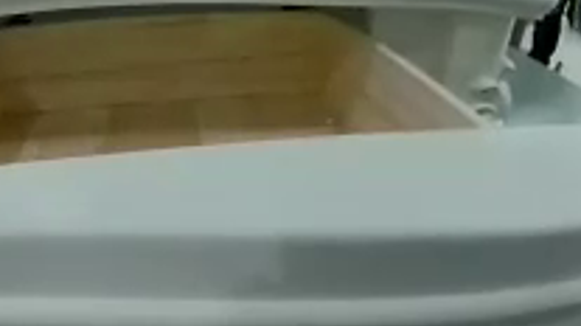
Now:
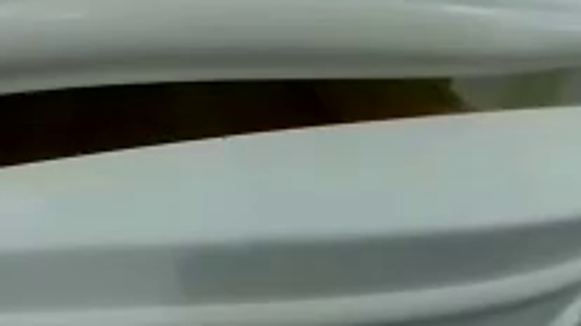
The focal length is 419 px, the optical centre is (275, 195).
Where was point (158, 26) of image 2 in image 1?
out of view
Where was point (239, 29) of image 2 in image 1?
out of view
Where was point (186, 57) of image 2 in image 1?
out of view
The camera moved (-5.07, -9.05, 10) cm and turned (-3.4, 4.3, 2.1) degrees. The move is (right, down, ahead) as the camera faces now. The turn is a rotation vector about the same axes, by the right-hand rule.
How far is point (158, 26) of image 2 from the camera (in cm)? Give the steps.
In image 1: out of view, so can't triangulate
Estimated depth ~ 10.2 cm
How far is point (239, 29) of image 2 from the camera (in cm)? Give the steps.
In image 1: out of view, so can't triangulate
Estimated depth ~ 10.7 cm
